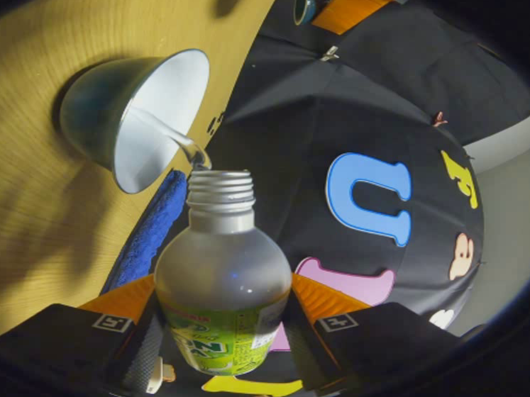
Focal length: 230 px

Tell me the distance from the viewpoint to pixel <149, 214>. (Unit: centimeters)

28.4 centimeters

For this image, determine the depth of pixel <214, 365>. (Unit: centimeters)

9.7 centimeters

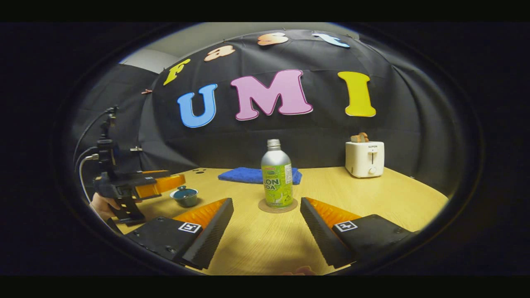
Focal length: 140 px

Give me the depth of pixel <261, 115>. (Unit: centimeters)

61.7 centimeters

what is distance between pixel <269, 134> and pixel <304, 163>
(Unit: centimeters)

22.8 centimeters

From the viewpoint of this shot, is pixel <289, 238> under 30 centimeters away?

yep

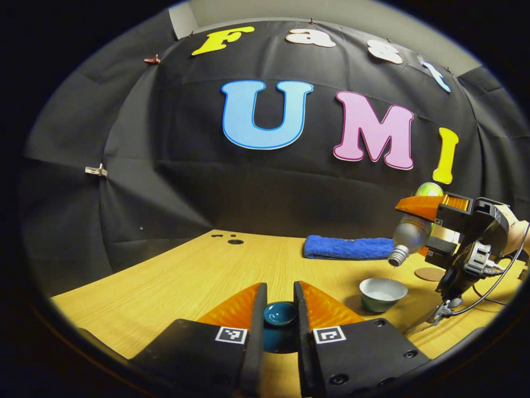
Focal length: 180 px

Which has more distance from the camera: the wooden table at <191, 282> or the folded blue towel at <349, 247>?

the folded blue towel

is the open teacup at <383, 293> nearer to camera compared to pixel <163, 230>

yep

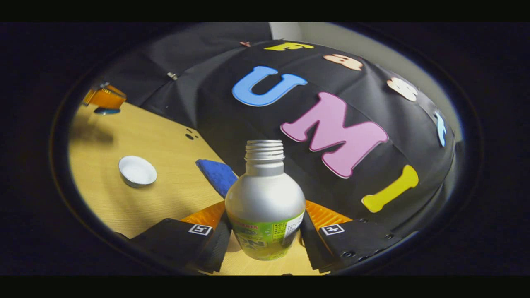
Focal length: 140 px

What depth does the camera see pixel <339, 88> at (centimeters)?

45.5 centimeters

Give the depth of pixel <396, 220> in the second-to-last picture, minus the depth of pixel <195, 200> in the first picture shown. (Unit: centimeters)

49.1 centimeters

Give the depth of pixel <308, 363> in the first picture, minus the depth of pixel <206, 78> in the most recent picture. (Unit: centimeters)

-53.1 centimeters

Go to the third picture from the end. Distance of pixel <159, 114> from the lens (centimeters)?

67.9 centimeters

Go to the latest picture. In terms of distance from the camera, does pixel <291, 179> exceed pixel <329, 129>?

nope

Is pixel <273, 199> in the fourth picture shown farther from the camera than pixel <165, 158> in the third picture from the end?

nope

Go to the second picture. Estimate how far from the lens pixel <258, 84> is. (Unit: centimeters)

56.4 centimeters

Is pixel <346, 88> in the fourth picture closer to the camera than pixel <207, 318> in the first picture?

nope

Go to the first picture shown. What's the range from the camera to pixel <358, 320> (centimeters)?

7.7 centimeters

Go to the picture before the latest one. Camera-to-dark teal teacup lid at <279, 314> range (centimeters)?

9.6 centimeters

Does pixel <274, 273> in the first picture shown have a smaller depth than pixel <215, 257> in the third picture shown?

yep

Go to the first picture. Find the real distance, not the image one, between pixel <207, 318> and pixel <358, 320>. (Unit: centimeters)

6.3 centimeters

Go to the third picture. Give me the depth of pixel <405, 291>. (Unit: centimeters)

15.8 centimeters

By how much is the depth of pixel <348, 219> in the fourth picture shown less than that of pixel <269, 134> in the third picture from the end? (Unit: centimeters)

55.0 centimeters

